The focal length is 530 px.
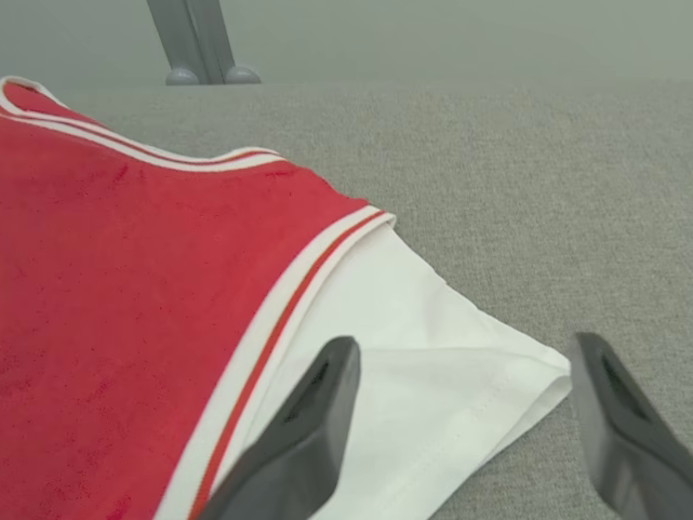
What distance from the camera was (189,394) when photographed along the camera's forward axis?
7.50 inches

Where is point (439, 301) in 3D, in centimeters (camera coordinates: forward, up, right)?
(22.0, -1.7, 3.9)

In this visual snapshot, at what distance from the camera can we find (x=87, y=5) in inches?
25.26

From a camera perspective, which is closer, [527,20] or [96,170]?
[96,170]

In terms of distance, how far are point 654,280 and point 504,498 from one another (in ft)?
0.435

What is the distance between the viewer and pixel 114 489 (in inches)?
6.43

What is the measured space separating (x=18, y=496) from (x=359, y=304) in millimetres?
126

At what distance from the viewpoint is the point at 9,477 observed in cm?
15.6

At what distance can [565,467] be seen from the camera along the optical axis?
176mm

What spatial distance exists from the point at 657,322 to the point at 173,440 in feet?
0.651

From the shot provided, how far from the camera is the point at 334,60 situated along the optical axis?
0.668m

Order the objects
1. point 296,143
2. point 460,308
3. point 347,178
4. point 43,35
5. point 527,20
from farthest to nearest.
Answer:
1. point 43,35
2. point 527,20
3. point 296,143
4. point 347,178
5. point 460,308

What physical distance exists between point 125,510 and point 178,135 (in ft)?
0.760

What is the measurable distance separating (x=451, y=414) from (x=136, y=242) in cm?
13.9

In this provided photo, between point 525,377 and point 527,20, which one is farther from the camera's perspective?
point 527,20

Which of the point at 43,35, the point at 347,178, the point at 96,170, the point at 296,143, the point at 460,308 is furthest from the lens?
the point at 43,35

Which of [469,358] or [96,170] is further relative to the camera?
[96,170]

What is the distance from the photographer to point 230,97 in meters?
0.383

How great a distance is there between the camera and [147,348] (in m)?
0.197

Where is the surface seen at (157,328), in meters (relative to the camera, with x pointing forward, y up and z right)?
(0.204, -0.025, -0.066)

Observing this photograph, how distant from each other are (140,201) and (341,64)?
1.593 feet

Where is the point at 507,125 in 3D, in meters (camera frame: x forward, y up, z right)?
(0.335, 0.085, 0.102)

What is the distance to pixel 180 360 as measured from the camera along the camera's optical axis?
19.8 centimetres
